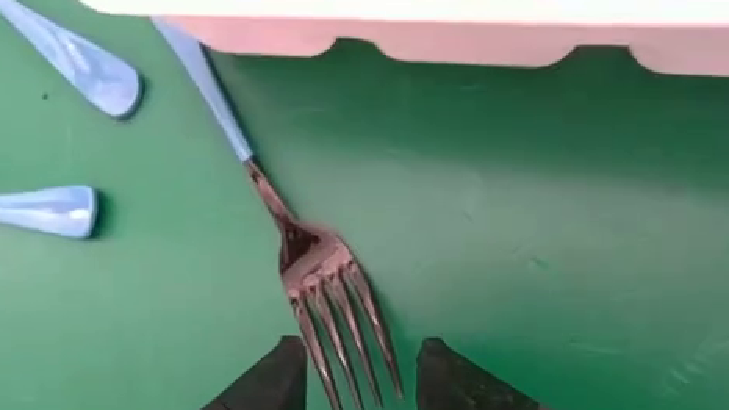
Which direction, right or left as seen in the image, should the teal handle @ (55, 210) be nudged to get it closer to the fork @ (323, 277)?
right
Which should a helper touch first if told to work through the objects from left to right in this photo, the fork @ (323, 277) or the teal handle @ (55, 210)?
the teal handle
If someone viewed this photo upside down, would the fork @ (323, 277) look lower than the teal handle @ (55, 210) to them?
no
